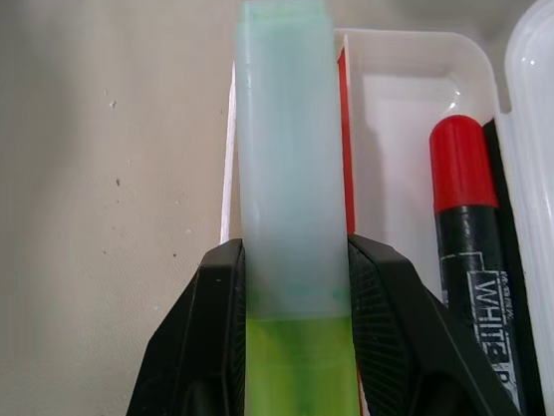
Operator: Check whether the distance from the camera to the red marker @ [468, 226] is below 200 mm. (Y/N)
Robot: Y
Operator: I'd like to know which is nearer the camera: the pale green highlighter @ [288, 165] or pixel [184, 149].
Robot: the pale green highlighter @ [288, 165]
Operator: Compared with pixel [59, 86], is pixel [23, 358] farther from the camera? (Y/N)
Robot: N
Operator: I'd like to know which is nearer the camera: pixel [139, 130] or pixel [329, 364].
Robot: pixel [329, 364]
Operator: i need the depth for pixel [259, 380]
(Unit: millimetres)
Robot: 90 mm
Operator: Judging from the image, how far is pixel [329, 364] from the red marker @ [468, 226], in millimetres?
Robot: 57 mm
